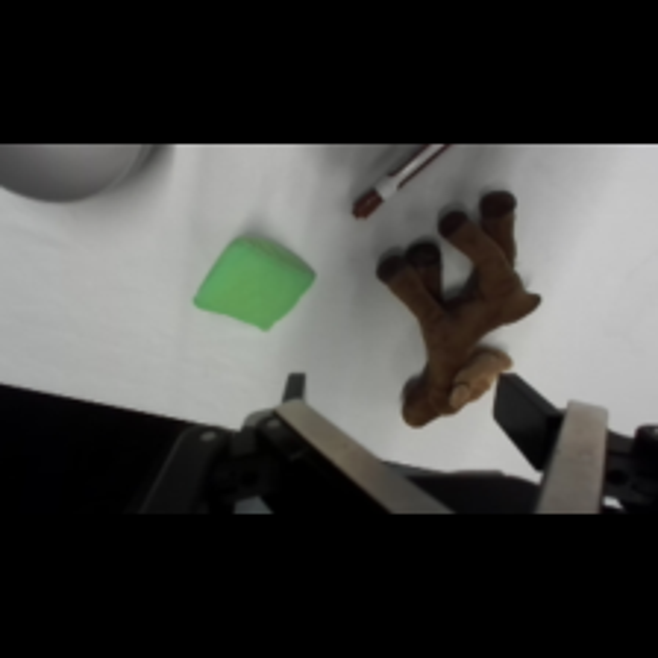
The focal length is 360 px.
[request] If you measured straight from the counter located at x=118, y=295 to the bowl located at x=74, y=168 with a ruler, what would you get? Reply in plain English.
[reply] About 12.3cm.
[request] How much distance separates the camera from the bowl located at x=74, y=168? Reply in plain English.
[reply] Somewhere near 32.0cm.
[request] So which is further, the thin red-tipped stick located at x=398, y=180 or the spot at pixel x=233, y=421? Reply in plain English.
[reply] Looks like the spot at pixel x=233, y=421.
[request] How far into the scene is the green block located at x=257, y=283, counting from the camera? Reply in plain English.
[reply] Looks like 32.7cm.
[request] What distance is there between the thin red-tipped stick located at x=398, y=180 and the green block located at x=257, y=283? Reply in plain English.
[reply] Roughly 15.7cm.
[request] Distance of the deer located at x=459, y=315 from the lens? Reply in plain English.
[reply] 33.8cm or so.
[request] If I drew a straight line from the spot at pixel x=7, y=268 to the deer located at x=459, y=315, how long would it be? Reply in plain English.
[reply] My estimate is 46.4cm.
